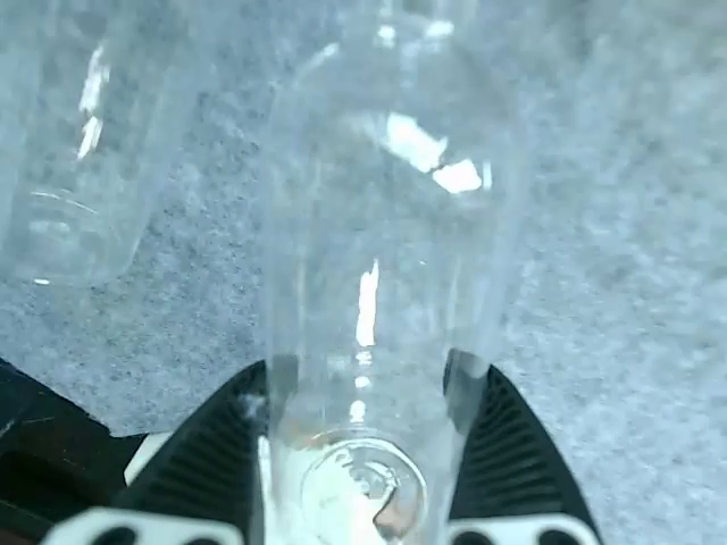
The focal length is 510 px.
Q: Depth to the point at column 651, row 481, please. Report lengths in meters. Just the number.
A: 0.204
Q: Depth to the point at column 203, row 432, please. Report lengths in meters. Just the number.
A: 0.092
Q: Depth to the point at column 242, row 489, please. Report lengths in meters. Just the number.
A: 0.086
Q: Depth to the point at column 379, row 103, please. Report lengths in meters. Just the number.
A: 0.132
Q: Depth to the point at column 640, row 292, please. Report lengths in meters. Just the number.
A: 0.163
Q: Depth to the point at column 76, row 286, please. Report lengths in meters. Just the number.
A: 0.174
